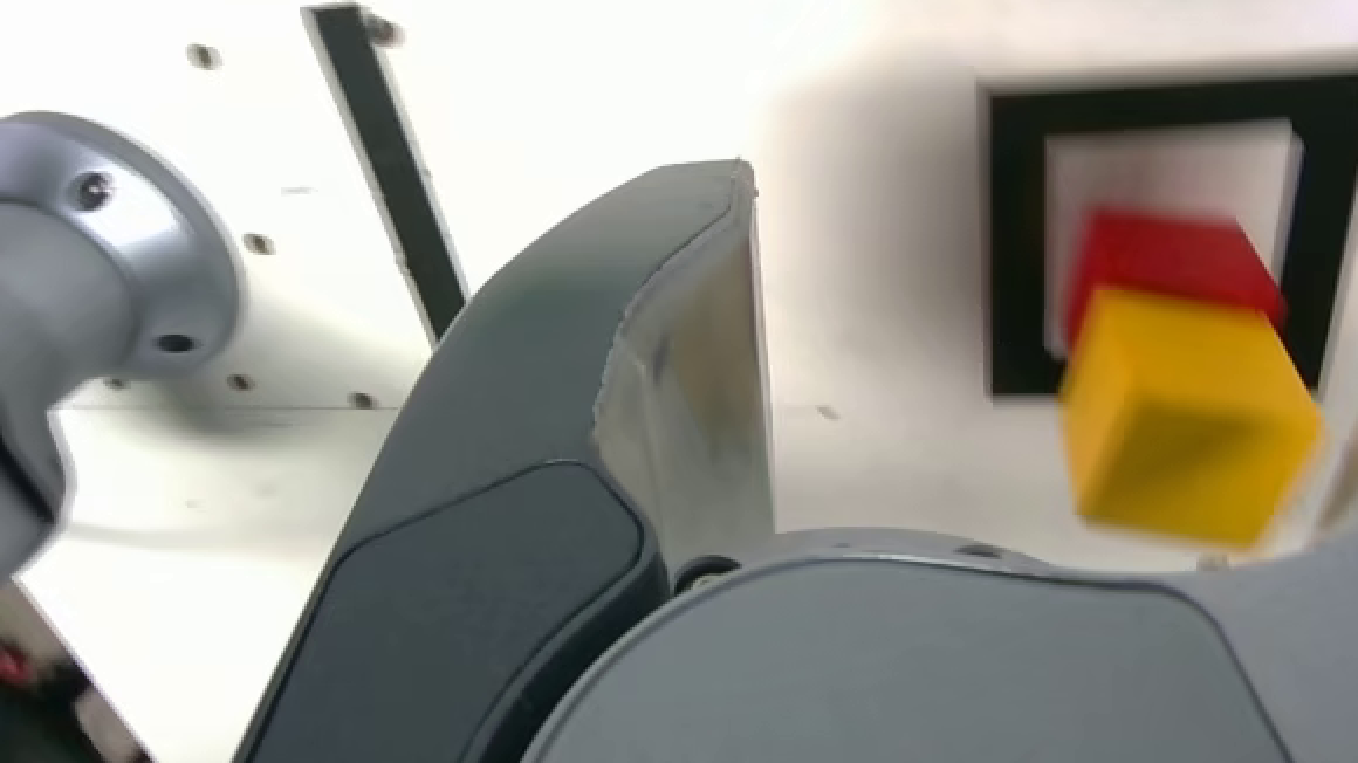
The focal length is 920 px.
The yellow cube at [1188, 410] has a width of 5.9cm.
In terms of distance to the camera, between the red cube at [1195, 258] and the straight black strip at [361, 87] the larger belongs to the straight black strip.
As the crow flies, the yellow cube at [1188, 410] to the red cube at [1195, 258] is 5.7cm.
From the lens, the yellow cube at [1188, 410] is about 19.1cm away.
